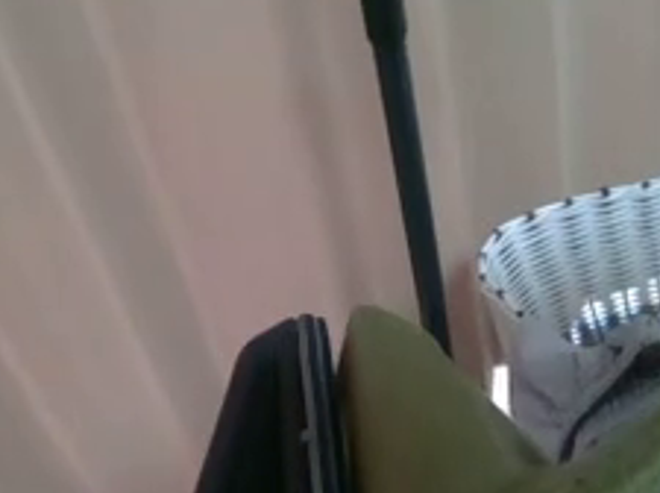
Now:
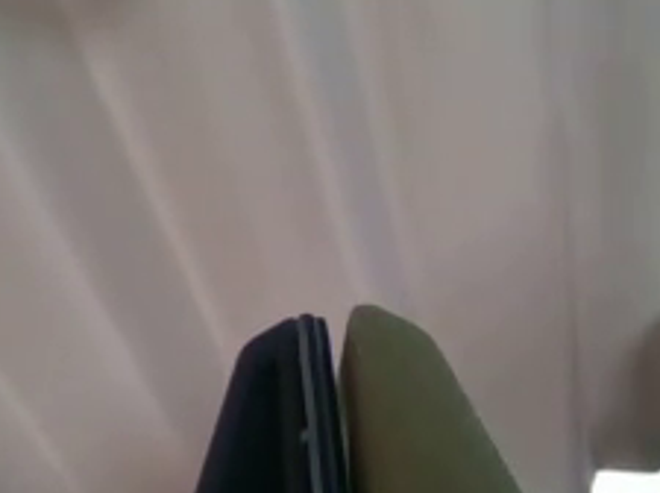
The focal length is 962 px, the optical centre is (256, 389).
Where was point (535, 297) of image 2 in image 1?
[305, 251]
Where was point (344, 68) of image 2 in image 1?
out of view
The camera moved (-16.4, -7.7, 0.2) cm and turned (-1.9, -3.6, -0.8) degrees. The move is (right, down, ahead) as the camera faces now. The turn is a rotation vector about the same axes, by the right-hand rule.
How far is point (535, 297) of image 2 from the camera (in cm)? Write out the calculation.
Same point in image 1: (305, 251)
Lens distortion: small
Without the rotation = (305, 251) rotated by (1.9, 3.6, 0.8) degrees = (368, 219)
Parallax in x = 368 - 535 = -167 px
Pixels from centre = 368 - 256 = 112 px
Depth = (focal length · move right - pixels from centre · move ahead) / parallax = (962 · (-16.4) - 112 · 0.2) / (-167) = (-15776.8 - 22.4) / (-167) = -15799.2 / (-167) = 94.6 cm
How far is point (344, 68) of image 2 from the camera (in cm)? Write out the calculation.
Same point in image 1: out of view, so can't triangulate
Estimated depth ≈ 68.5 cm
